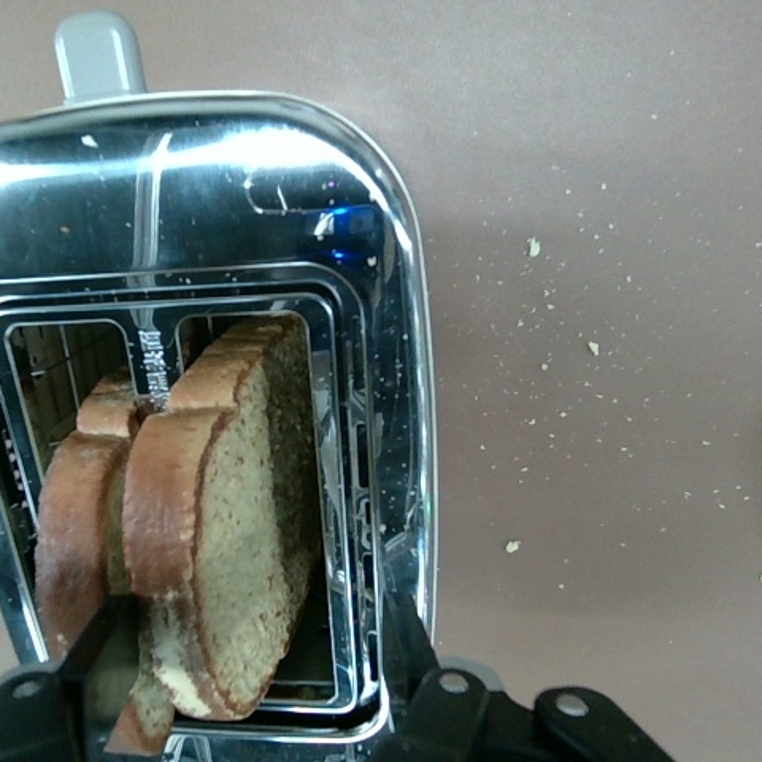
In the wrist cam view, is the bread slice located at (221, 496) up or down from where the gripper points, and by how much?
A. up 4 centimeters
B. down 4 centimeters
A
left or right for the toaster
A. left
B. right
A
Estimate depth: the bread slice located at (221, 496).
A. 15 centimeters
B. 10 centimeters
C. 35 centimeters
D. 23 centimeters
A
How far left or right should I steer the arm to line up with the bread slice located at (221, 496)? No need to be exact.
left 1 centimeter
